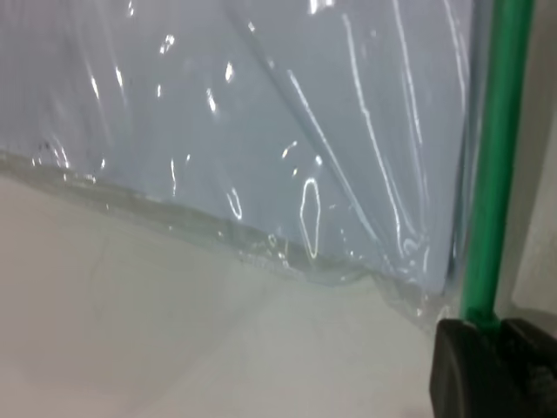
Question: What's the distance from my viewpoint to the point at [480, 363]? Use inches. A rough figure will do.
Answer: 4

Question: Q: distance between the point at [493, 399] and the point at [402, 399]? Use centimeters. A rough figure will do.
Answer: 7

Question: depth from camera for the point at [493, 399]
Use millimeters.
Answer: 91

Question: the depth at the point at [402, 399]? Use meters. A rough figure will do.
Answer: 0.15

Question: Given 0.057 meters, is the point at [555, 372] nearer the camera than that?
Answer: Nope.

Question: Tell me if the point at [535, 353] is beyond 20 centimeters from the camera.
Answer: Nope.

